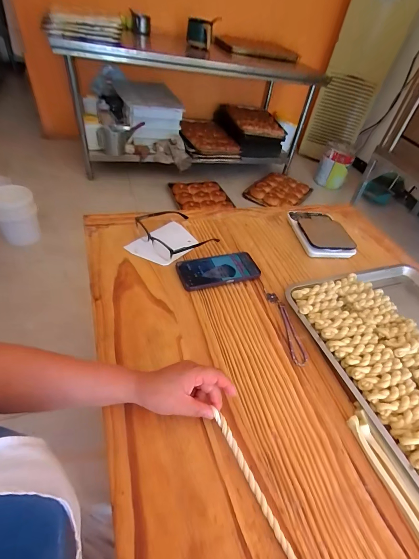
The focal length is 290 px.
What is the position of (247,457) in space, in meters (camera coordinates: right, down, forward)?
(0.049, 0.227, 0.355)

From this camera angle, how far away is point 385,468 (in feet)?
1.184

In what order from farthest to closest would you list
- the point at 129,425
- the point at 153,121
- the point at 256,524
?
the point at 153,121 > the point at 129,425 > the point at 256,524

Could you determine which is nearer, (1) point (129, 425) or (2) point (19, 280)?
(1) point (129, 425)

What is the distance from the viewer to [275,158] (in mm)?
2300

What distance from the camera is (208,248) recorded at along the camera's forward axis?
25.57 inches

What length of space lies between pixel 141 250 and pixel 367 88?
2.388 meters

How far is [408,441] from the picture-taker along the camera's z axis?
36.7cm

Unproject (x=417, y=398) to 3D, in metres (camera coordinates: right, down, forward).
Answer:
(0.309, 0.176, 0.412)

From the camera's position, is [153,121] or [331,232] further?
[153,121]

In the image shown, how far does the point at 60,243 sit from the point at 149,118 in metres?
1.293

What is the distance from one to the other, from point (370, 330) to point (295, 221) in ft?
1.133

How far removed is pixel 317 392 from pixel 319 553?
19.0 centimetres

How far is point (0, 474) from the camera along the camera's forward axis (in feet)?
0.731

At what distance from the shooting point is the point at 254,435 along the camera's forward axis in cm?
37.8

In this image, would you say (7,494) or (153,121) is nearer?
(7,494)

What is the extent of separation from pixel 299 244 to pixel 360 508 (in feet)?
1.659

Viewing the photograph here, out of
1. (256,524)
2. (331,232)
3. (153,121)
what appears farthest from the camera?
(153,121)

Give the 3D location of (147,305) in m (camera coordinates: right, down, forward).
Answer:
(-0.107, 0.047, 0.507)

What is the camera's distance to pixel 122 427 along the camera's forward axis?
1.189 ft

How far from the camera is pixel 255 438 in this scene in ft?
1.231

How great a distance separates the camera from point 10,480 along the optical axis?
0.225 metres

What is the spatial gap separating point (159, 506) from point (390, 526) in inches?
10.70
